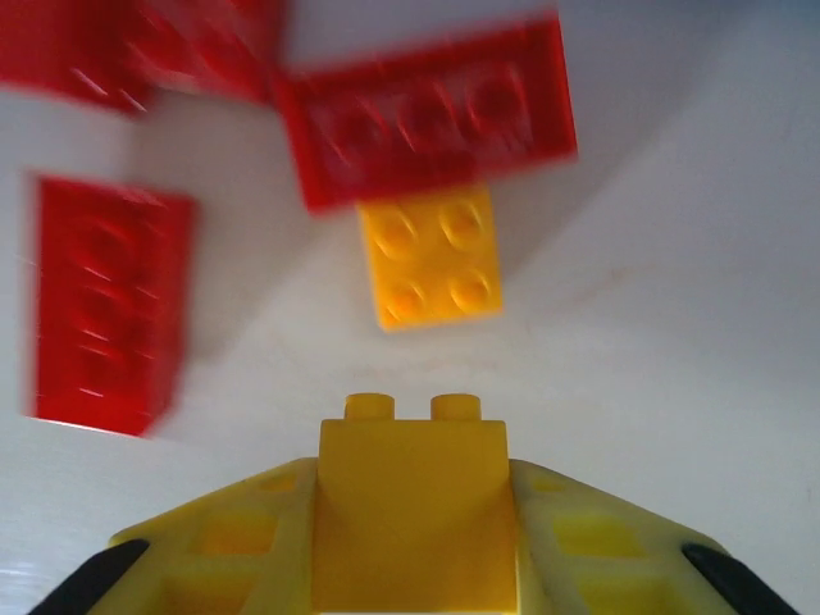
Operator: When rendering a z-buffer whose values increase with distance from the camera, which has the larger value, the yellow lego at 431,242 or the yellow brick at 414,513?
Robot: The yellow lego
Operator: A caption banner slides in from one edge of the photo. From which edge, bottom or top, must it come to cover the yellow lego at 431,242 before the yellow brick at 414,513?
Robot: Top
